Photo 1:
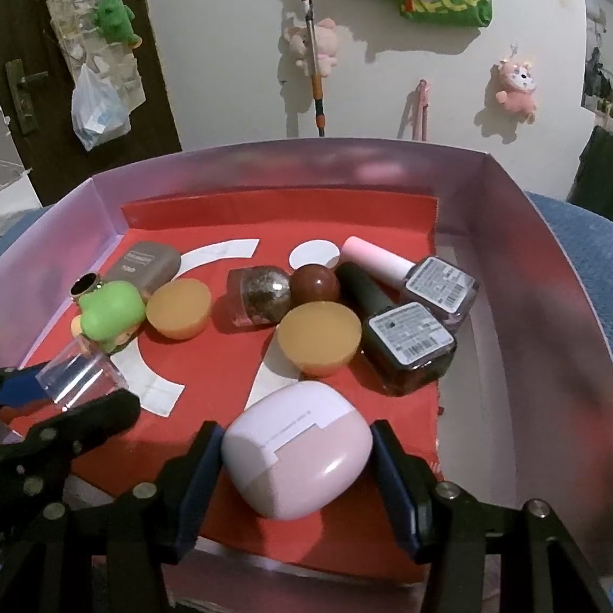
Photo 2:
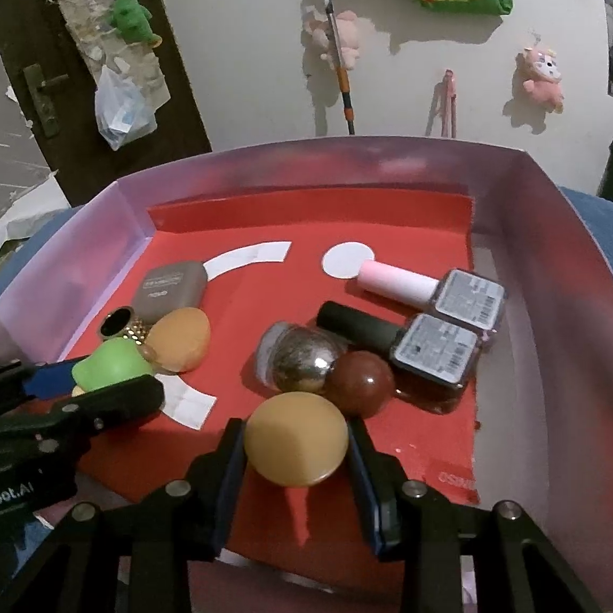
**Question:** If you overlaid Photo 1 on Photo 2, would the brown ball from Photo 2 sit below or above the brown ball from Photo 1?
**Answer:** Below

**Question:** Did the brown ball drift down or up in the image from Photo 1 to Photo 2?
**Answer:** Down

